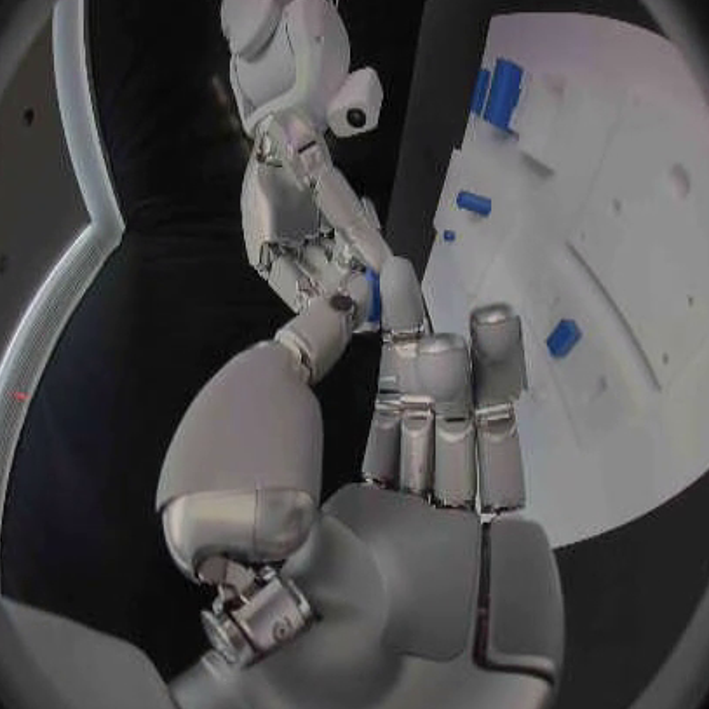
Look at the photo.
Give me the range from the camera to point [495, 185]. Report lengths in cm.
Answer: Roughly 21.4 centimetres from the viewpoint.
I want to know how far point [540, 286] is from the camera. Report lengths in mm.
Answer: 166 millimetres.
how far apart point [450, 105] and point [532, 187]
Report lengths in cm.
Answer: Estimated: 26.0 centimetres.
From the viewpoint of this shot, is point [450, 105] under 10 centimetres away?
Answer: no
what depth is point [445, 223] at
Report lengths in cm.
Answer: Estimated at 33.0 centimetres.
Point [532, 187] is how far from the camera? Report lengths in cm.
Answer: 16.4 centimetres or so.
